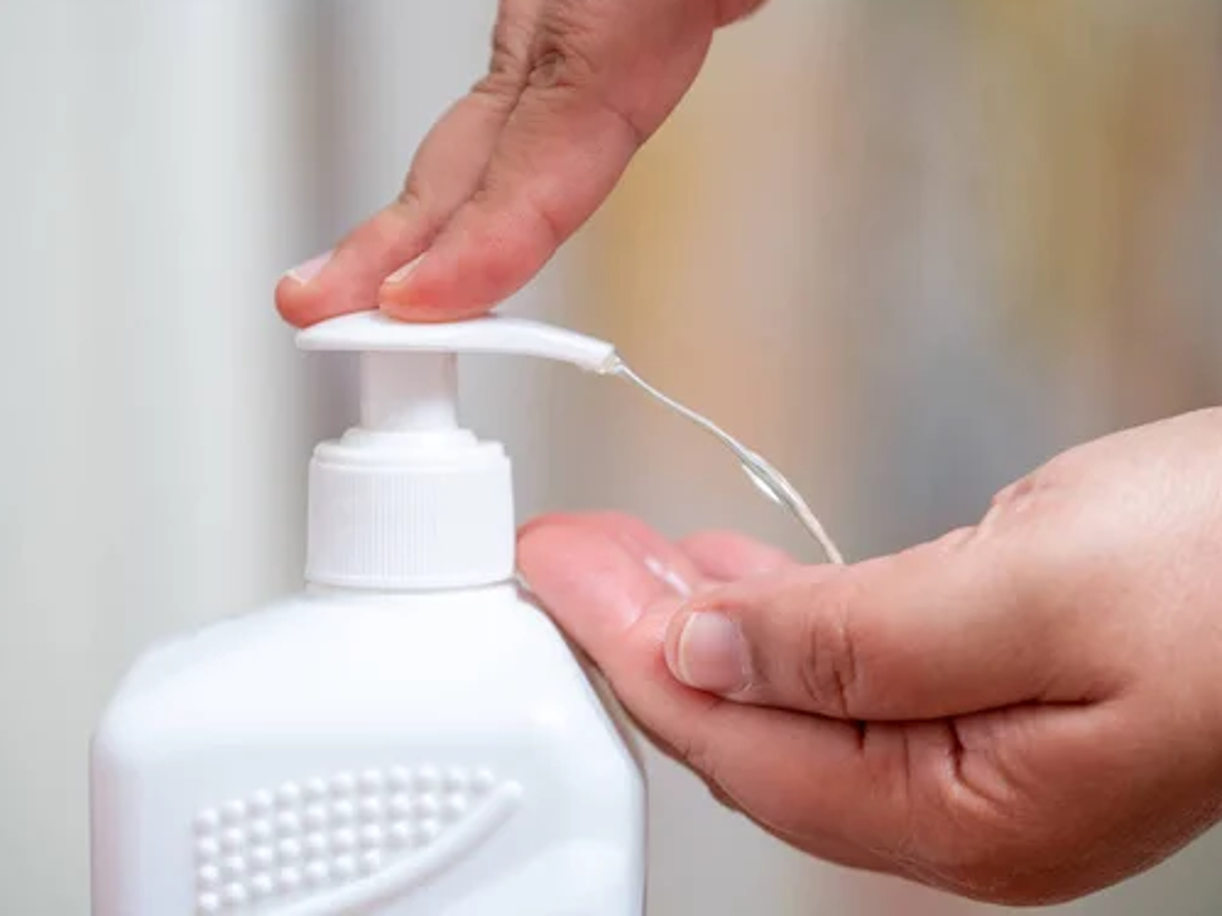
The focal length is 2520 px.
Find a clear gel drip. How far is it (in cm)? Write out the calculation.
Pixel: (745, 459)
Edges: (613, 356), (841, 554)
Size in pixels = sqrt((841 - 613)**2 + (554 - 356)**2) = 302 px
Real size ~ 4.8 cm
Distance from the camera = focal length * real size / size in pixels = 2520 * 4.8 / 302 = 40.1 cm
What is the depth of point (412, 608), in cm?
37.0
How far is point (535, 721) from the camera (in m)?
0.353
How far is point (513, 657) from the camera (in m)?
0.362
